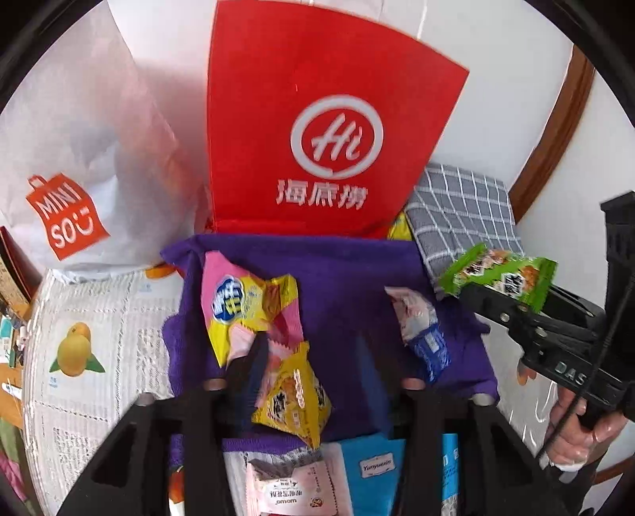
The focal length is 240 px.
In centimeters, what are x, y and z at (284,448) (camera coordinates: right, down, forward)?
(-2.1, 13.1, 15.1)

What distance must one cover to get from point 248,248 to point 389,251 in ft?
0.561

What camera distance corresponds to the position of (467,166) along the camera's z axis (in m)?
0.384

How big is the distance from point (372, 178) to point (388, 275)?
126mm

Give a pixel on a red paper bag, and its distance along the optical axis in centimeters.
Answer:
[318, 131], 17.7 centimeters

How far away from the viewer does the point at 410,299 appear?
261 millimetres

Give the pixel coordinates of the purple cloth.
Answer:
(337, 278)

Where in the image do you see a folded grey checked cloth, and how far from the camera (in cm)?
(464, 210), 35.6 cm

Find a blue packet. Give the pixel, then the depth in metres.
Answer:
(373, 468), 0.125 metres

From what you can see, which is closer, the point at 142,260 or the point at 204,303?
the point at 204,303

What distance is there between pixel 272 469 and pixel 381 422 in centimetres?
15.1

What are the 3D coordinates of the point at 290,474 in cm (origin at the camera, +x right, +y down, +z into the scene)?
(-1.8, 16.3, 15.0)

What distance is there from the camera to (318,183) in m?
0.224

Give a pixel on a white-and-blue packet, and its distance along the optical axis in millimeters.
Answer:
[421, 330], 247 millimeters

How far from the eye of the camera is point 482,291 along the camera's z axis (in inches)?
4.88

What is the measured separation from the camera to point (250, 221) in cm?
25.0

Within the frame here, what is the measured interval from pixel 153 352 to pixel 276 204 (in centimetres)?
19.2

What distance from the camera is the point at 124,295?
8.34 inches

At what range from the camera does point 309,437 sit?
0.136 meters

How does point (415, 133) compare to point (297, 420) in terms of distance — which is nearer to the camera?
point (297, 420)

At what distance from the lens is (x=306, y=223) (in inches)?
10.49

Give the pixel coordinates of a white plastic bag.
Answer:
[79, 159]

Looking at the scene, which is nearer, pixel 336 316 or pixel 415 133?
pixel 415 133
